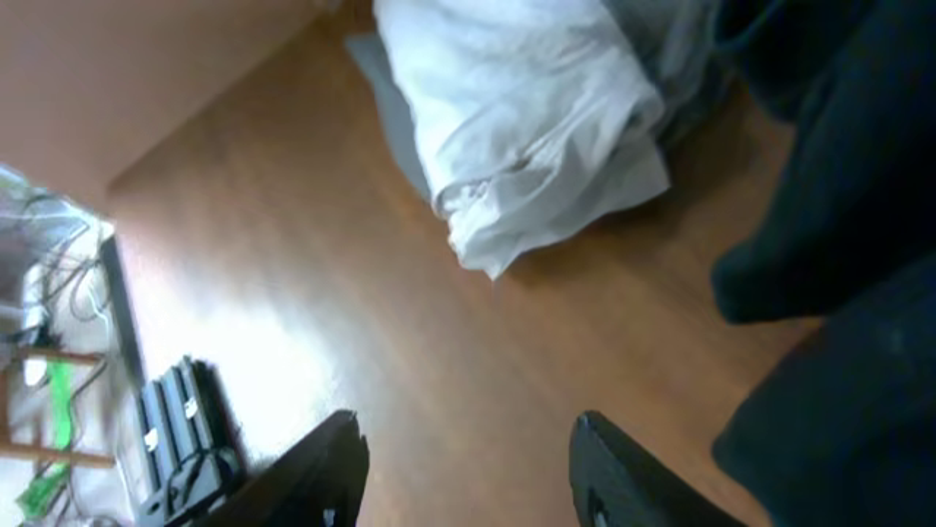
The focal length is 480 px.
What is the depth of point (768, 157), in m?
0.330
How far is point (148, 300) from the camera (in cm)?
48.2
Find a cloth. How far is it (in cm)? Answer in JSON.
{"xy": [531, 94], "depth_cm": 32.3}
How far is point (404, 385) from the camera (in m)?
0.344
